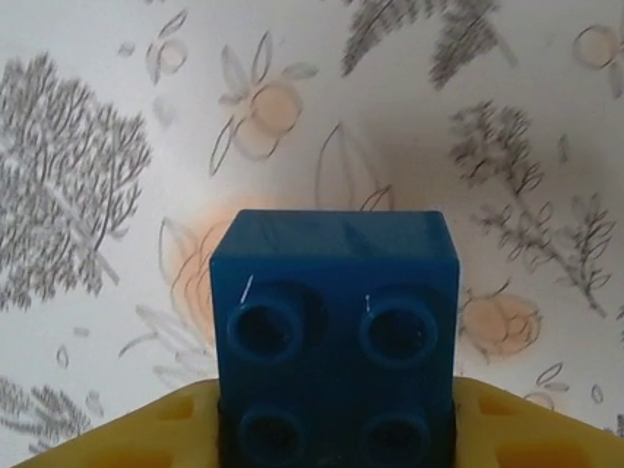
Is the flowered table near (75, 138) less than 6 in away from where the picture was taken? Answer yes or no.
yes
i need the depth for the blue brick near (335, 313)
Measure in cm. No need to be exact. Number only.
8
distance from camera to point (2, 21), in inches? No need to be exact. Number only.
5
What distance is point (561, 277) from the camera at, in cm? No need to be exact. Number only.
13
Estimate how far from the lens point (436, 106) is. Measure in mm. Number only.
119
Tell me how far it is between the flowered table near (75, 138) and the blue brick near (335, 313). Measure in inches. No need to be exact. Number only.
3
